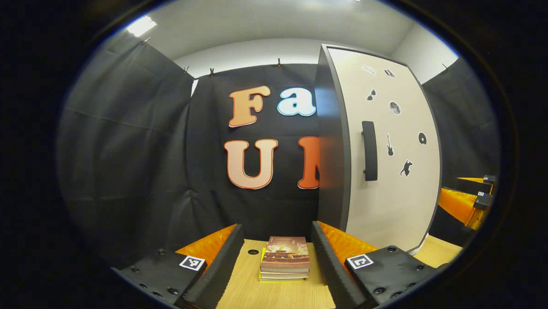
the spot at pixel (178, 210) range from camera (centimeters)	67.4
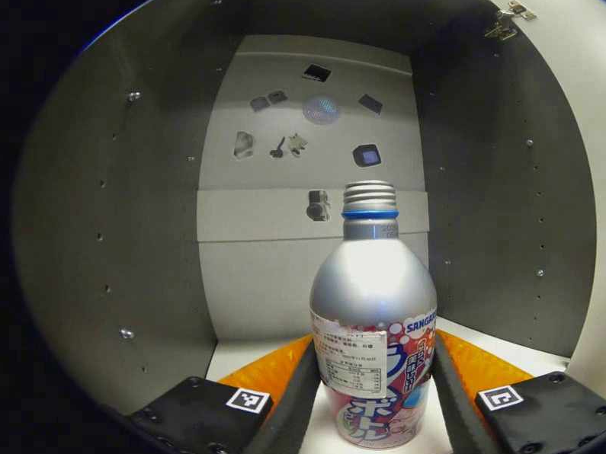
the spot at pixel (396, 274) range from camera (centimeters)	8.8
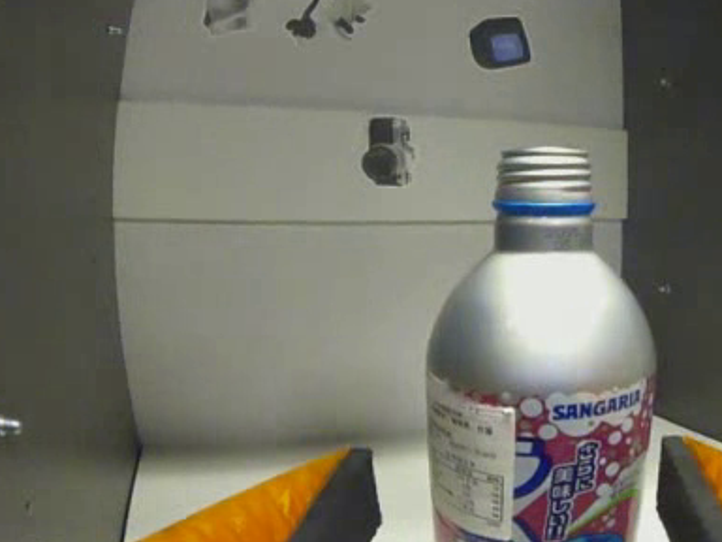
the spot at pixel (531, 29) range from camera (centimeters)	37.7
